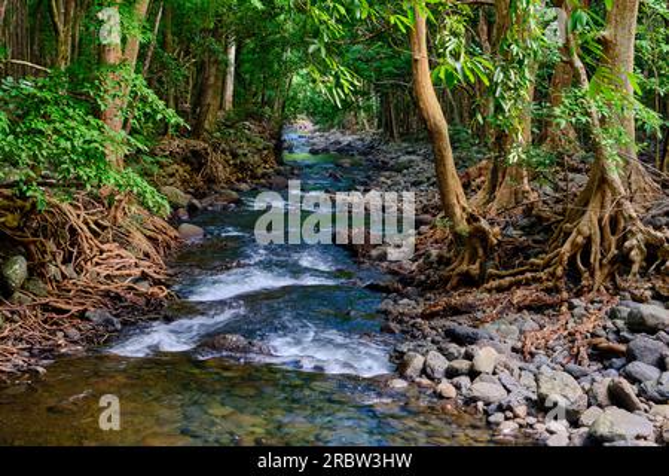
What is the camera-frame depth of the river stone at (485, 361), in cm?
627.3
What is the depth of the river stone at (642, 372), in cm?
575.4
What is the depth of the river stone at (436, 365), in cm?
648.0
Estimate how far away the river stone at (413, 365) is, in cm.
655.1
